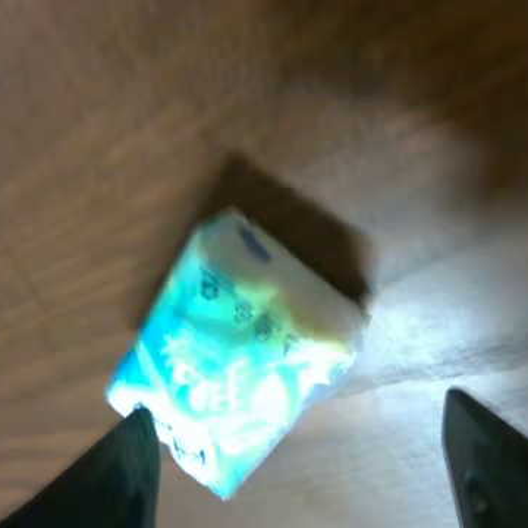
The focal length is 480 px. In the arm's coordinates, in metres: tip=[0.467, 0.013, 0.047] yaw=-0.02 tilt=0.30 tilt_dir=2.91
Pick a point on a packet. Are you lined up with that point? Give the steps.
Packet: at (239, 352)
Spot straight below the gripper: (317, 365)
Error right in the image ≈ -0.019 m
Error up in the image ≈ 0.003 m
Image right, in the arm's axes = (cos(yaw), sin(yaw)) = (cos(-0.02), sin(-0.02)) = (1.000, -0.020)
Image up, in the arm's axes = (-sin(yaw), cos(yaw)) = (0.020, 1.000)
Move = error right * image right + error up * image up = -0.019 * (1.000, -0.020) + 0.003 * (0.020, 1.000) = (-0.019, 0.003) m
Goal = tip + move = (0.467, 0.013) + (-0.019, 0.003) = (0.448, 0.016) m
Length of the move = sqrt((-0.019)^2 + 0.003^2) = 0.019 m
Lined up (within 0.02 m)? 0.019 < 0.02, so yes
